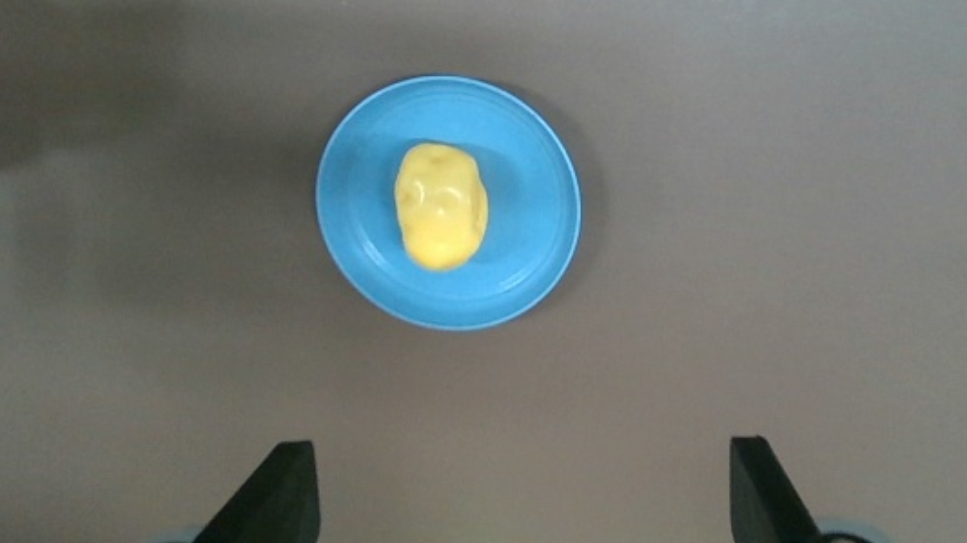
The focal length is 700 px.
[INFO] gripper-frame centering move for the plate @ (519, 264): left: 2.5cm; down: 3.8cm
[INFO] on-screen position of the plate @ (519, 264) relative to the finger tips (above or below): above
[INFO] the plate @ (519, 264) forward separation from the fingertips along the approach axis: 38.3cm
